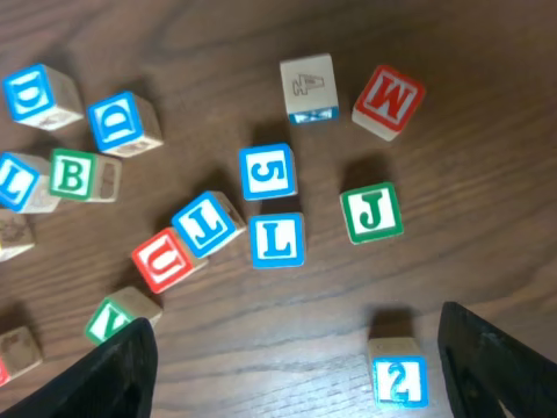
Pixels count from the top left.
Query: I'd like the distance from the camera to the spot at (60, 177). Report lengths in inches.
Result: 9 inches
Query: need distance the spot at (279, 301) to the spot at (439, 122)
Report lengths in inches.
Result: 6 inches
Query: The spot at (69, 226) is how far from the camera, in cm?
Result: 27 centimetres
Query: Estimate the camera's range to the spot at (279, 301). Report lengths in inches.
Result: 10 inches
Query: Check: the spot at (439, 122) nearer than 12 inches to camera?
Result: yes
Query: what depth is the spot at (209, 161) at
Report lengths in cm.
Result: 26 centimetres
